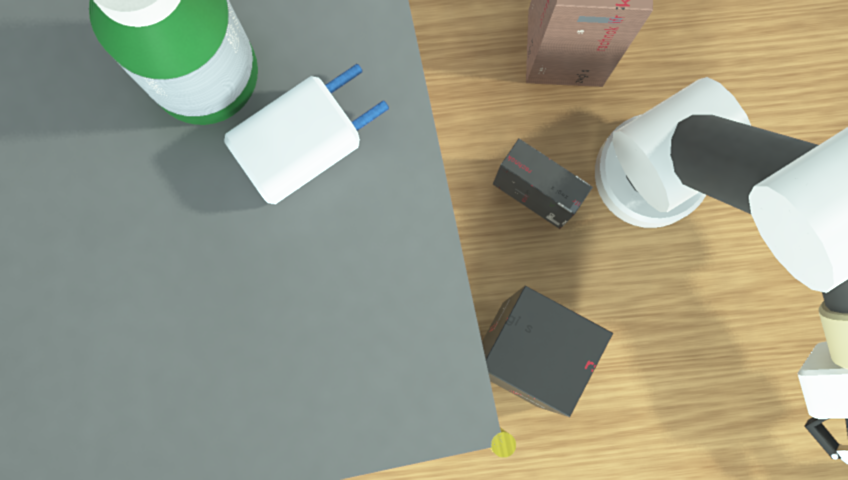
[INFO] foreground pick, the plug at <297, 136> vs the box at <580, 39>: plug
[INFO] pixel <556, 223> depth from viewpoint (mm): 908
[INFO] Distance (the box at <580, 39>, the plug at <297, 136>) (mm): 469
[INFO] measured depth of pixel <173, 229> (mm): 413
